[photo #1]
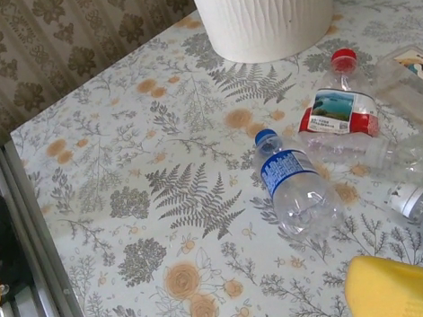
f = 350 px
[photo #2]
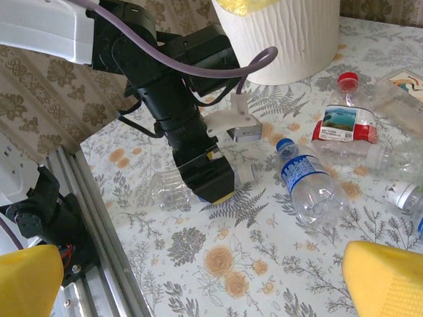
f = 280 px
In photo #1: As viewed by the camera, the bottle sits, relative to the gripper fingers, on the right.
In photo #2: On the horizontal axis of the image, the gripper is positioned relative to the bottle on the left.
